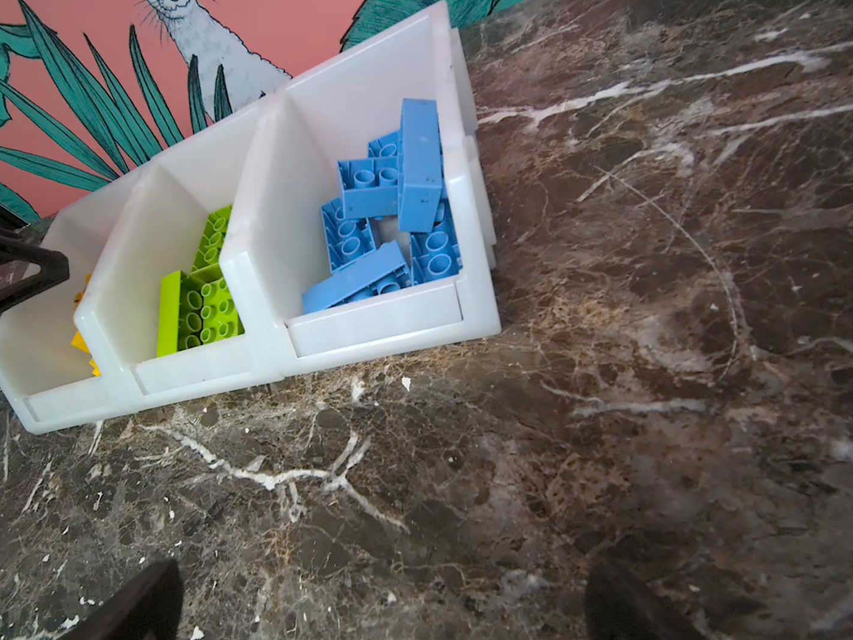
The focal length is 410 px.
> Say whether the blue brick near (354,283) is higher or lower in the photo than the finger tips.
higher
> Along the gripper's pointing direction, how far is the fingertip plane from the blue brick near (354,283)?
15.4 centimetres
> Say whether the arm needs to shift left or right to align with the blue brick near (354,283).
left
